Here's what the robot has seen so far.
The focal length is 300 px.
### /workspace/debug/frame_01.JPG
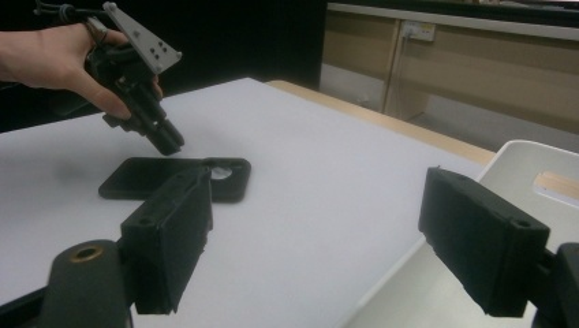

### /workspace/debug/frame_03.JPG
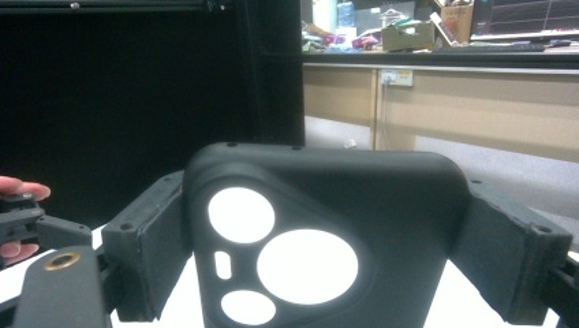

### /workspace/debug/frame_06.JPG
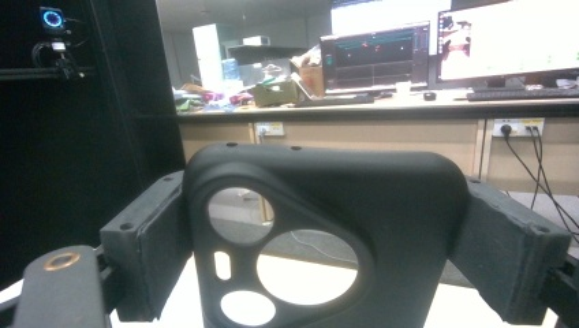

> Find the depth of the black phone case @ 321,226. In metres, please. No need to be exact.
Roughly 0.08 m from the viewpoint.
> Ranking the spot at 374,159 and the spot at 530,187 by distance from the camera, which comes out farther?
The spot at 530,187 sits farther back.
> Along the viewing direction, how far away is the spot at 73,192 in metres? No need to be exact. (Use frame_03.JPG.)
I'd estimate 1.01 m.
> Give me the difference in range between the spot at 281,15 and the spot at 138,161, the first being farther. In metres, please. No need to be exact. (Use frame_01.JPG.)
Around 1.13 m deeper.
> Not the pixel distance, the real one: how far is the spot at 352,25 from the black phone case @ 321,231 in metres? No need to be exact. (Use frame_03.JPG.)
About 5.28 m apart.
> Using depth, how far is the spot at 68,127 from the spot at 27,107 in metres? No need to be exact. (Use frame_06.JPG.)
My estimate is 0.16 m.
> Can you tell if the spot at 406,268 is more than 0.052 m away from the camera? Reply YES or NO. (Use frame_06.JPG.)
YES
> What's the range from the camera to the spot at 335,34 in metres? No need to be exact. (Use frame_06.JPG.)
Roughly 1.71 m from the viewpoint.
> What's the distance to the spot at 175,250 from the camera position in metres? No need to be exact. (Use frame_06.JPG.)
The spot at 175,250 sits about 0.08 m away.
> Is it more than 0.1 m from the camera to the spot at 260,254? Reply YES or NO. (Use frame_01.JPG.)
YES
